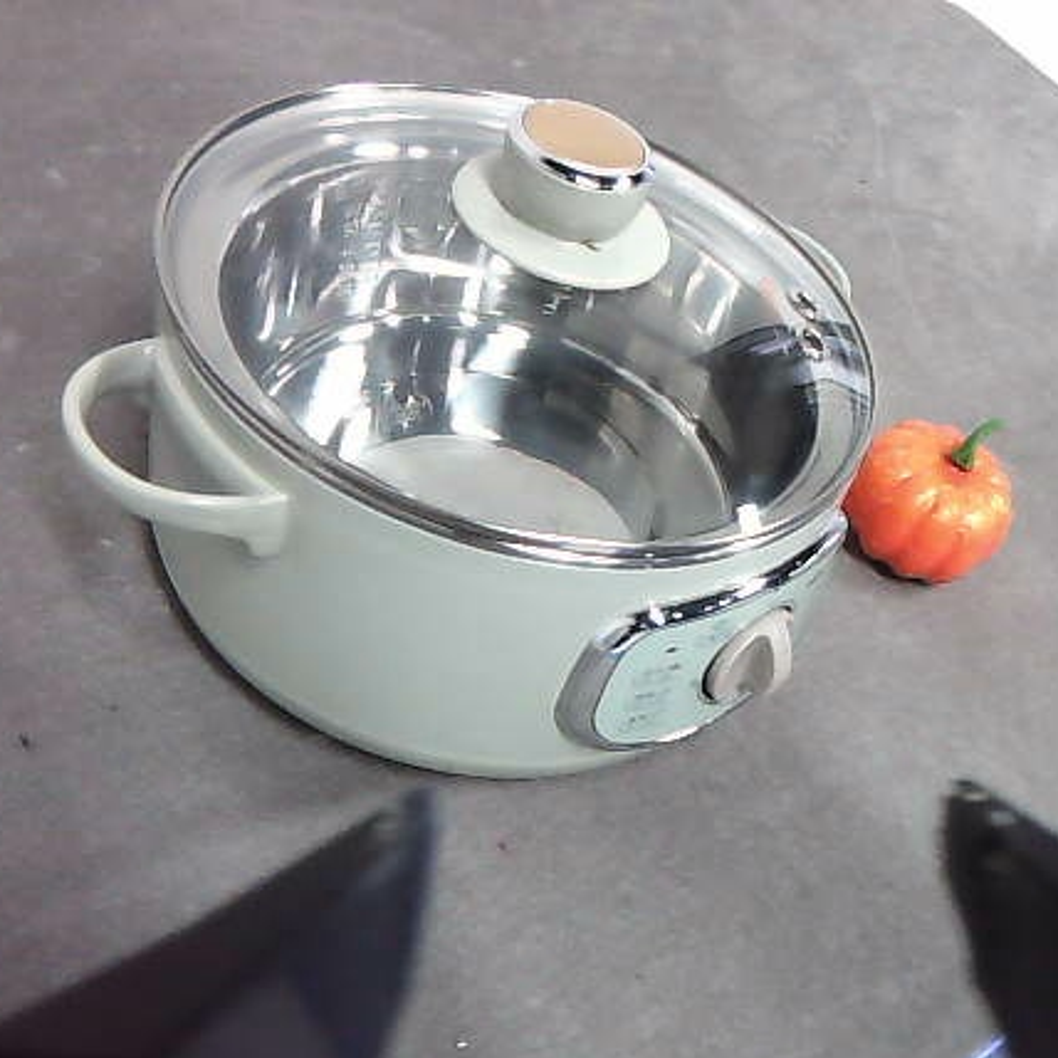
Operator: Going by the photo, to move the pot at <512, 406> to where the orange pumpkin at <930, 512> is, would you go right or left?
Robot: right
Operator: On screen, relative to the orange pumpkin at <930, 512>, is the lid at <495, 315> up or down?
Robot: up
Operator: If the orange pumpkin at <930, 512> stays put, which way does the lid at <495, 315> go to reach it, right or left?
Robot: right
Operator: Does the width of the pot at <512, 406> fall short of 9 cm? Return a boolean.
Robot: false
